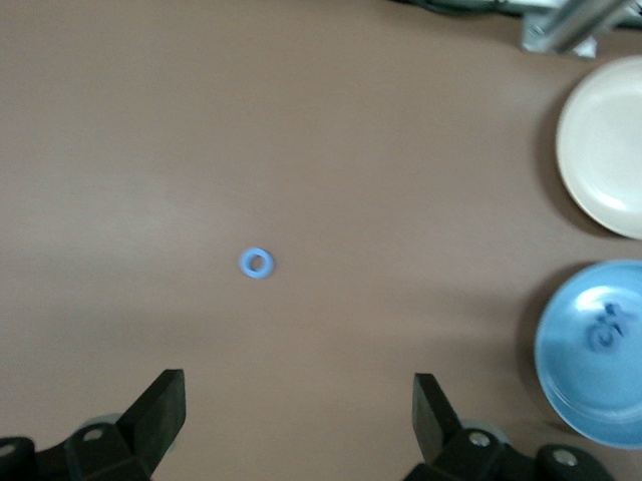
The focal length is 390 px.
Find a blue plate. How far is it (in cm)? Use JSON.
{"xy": [589, 331], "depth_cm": 42.6}
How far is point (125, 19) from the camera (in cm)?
42.7
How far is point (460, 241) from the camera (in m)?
0.430
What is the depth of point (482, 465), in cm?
9.4
